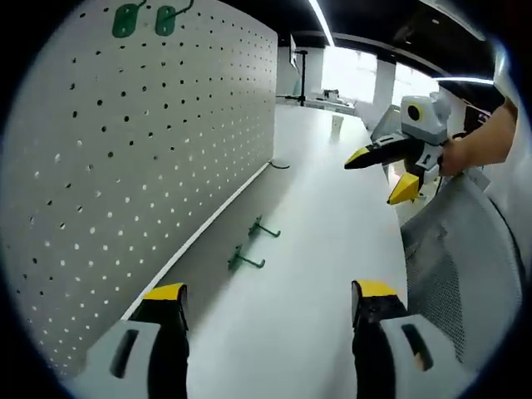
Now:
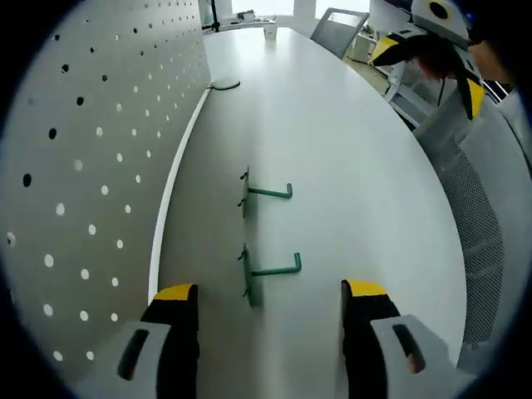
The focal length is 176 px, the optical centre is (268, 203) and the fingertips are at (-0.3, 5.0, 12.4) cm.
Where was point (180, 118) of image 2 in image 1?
[234, 179]
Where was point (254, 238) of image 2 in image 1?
[248, 245]
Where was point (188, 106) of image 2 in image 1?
[248, 172]
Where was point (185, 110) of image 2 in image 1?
[242, 173]
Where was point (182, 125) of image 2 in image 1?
[232, 187]
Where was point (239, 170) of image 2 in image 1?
[257, 214]
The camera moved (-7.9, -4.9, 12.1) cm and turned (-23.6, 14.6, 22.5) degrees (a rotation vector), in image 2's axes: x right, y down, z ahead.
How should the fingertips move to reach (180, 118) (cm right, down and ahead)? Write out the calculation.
Match in image 1: (234, 179)
Lens distortion: too large to triangulate
Depth ≈ 17.3 cm
Right of the camera ≈ -10.4 cm
Down from the camera ≈ -10.1 cm
From the fingertips = (right, down, depth) − fingertips = (-10.4, -10.1, 17.3) − (-0.3, 5.0, 12.4) = (-10.1, -15.1, 4.9) cm
Between the fingers? no
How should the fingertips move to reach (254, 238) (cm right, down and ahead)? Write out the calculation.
Match in image 1: (248, 245)
Lens distortion: small
Corrected for the turn = (248, 245) rotated by (23.6, -14.6, -22.5) degrees = (206, 187)
Parallax in y = 187 − 238 = -51 px
Pixels from centre = 187 − 203 = -16 px
Depth = (focal length × move down − pixels from centre × move ahead) / parallax = (176 × (-4.9) − (-16) × 12.1) / (-51) = (-862.4 − (-193.6)) / (-51) = -668.8 / (-51) = 13.1 cm
Right of the camera = (x − centre x) × depth / focal length = (254 − 268) × 13.1 / 176 = -1.0 cm
Down from the camera = (y − centre y) × depth / focal length = (238 − 203) × 13.1 / 176 = 2.6 cm
From the fingertips = (right, down, depth) − fingertips = (-1.0, 2.6, 13.1) − (-0.3, 5.0, 12.4) = (-0.7, -2.4, 0.7) cm
Between the fingers? no
